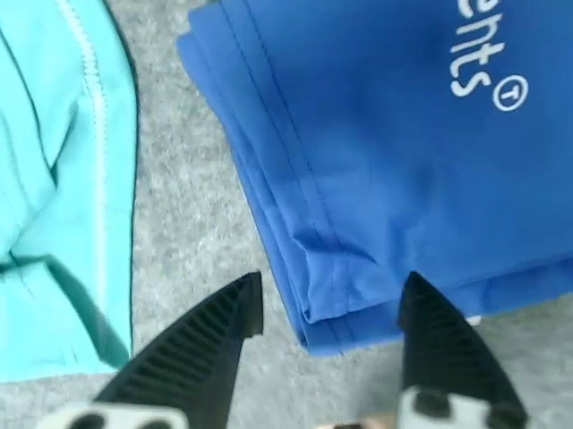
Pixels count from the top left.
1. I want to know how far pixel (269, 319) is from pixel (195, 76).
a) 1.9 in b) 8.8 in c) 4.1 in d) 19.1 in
c)
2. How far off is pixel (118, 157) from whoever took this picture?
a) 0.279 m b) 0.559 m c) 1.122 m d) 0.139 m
d)
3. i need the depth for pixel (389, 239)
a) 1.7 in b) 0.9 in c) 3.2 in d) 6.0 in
d)
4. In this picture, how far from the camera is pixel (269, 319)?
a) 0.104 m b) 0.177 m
b)
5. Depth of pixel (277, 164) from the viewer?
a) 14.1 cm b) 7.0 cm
a)
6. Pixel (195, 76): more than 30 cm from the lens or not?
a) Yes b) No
b)
